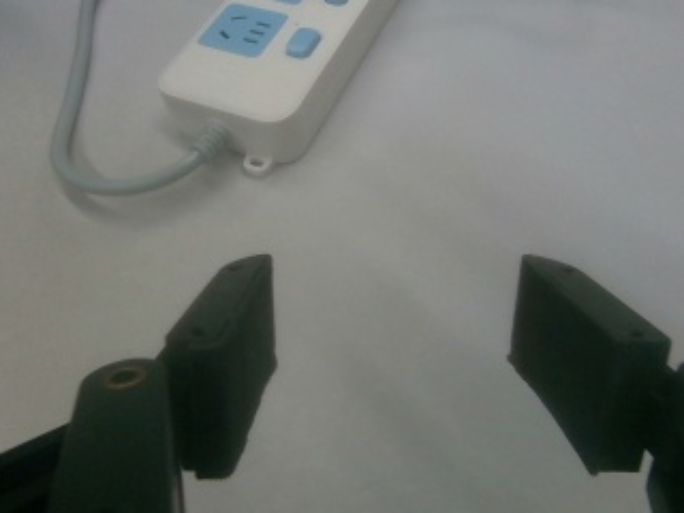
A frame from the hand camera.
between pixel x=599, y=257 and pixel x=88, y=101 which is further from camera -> pixel x=88, y=101
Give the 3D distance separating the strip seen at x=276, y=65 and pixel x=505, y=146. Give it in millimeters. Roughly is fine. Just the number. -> 113
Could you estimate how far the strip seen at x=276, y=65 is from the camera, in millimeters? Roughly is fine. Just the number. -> 211
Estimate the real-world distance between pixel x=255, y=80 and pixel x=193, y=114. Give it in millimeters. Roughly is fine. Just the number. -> 32
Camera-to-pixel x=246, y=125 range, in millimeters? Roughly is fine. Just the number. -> 201
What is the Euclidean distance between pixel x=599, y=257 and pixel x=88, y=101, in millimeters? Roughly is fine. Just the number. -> 263
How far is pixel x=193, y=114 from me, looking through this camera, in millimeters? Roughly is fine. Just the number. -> 211
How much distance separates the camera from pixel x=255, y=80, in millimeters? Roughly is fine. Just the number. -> 207
